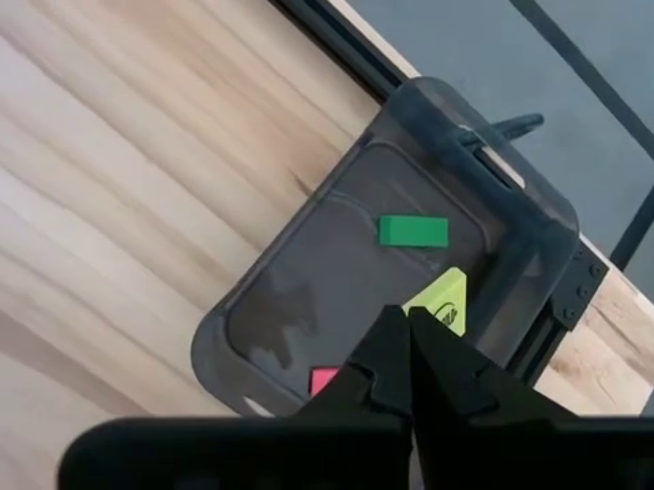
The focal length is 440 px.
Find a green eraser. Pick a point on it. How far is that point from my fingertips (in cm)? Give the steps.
Where the fingertips would meet: at (409, 323), depth ≈ 10.9 cm
Green eraser: at (413, 233), depth ≈ 30.7 cm
Ahead = object depth − fingertip depth = 30.7 − 10.9 = 19.8 cm
Right of the fingertips ≈ 2.2 cm
Down from the fingertips ≈ -2.9 cm
Distance = √(ahead² + right² + down²) = √(19.8² + 2.2² + (-2.9)²) = 20.1 cm
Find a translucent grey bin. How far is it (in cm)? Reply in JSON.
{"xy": [507, 233], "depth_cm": 31.5}
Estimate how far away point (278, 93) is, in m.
0.298
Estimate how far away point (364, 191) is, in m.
0.302
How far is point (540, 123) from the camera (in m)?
0.320
